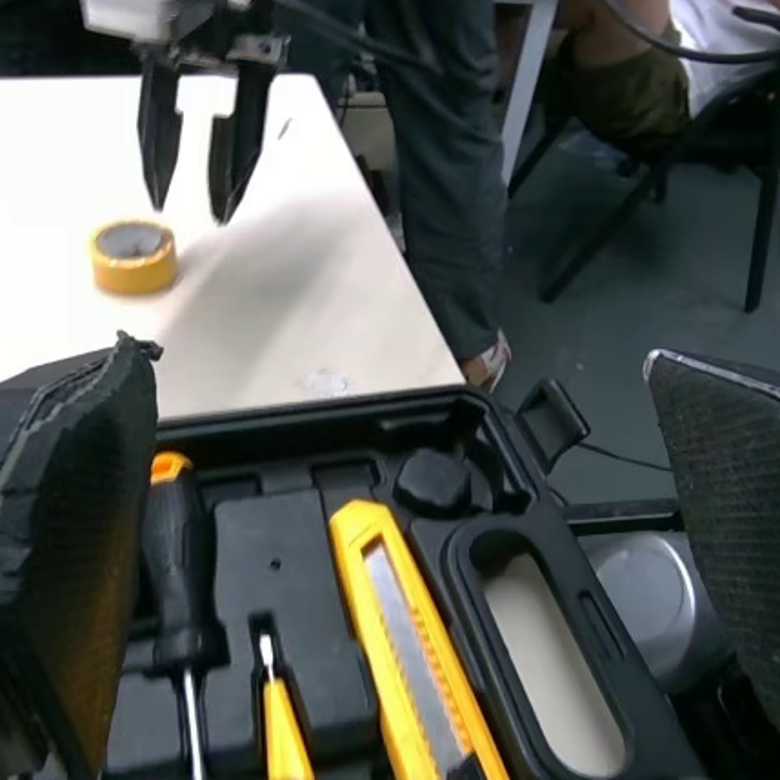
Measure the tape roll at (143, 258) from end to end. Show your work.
Real size ≈ 4.7 cm
Edge pixels: (91, 258), (175, 258)
Apparent size = 175 - 91 = 84 px
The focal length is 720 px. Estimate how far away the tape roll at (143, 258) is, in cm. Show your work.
Distance = focal length * real size / apparent size = 720 * 4.7 / 84 = 40.3 cm
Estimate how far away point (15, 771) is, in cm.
6.6
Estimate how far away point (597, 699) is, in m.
0.23
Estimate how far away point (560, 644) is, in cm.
23.8
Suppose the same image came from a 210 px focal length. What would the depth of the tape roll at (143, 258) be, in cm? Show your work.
Distance = focal length * real size / apparent size = 210 * 4.7 / 84 = 11.8 cm
